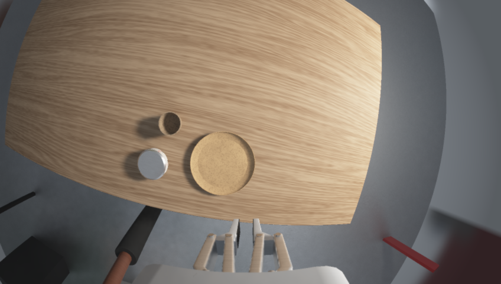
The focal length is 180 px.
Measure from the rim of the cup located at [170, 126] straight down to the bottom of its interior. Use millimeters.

38

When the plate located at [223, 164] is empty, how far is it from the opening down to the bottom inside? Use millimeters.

10

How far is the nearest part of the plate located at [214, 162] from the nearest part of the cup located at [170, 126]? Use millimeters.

60

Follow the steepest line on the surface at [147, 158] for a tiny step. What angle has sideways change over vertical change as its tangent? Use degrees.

90

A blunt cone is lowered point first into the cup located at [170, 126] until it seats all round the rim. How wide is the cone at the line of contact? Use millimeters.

56

